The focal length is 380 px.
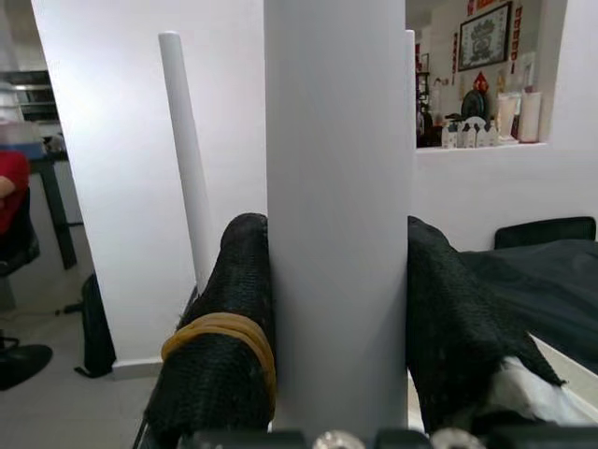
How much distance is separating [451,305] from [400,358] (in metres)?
0.02

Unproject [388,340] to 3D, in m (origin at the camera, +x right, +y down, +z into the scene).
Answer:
(0.018, 0.024, 0.076)

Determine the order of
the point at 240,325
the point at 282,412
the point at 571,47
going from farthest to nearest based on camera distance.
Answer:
1. the point at 571,47
2. the point at 282,412
3. the point at 240,325

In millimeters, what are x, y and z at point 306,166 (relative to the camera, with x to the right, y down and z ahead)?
(2, -10, 71)

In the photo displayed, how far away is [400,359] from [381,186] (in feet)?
0.12

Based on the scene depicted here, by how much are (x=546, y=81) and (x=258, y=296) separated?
1383 millimetres

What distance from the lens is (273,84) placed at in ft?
0.24

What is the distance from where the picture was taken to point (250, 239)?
8.2cm

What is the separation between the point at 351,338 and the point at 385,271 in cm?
1.4

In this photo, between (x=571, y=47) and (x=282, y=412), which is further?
(x=571, y=47)

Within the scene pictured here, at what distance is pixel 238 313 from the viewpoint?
0.06 meters

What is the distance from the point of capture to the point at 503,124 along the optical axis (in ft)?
3.85

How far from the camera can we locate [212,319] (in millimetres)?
59

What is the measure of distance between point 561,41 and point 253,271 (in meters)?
1.36

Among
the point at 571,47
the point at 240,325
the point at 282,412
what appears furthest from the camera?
the point at 571,47

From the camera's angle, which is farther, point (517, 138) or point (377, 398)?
point (517, 138)

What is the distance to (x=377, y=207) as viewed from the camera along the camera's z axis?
0.231ft

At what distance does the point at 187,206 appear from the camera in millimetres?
495

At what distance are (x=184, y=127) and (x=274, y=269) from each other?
0.43m

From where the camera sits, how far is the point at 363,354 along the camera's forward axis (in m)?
0.07

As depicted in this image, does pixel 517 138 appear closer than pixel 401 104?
No

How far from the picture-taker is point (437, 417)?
0.06m

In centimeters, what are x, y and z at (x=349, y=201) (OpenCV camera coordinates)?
(1.0, -0.3, 6.9)
